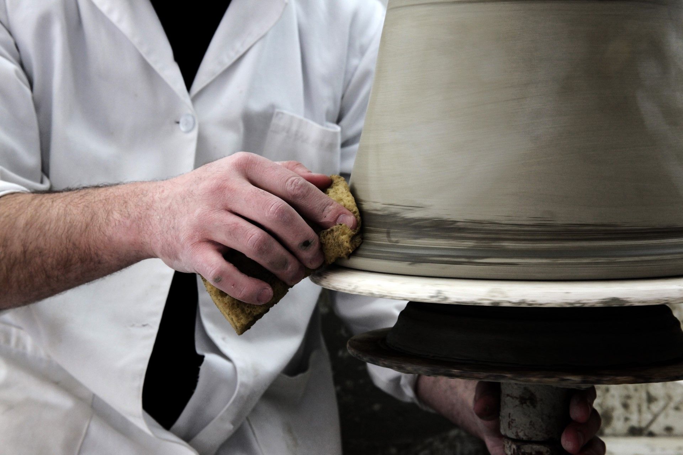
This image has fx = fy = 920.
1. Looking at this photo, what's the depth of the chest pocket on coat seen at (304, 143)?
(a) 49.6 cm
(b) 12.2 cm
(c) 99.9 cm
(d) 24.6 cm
(c) 99.9 cm
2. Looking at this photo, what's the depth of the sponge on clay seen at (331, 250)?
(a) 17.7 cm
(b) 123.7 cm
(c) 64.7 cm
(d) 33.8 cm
(c) 64.7 cm
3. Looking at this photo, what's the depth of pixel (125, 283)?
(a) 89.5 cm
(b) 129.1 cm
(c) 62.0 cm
(a) 89.5 cm
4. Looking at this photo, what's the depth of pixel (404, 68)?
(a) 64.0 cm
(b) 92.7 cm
(a) 64.0 cm
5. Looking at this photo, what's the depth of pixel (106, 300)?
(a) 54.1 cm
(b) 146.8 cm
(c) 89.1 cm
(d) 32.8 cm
(c) 89.1 cm
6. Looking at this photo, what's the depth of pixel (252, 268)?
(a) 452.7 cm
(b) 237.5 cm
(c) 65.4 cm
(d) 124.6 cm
(c) 65.4 cm
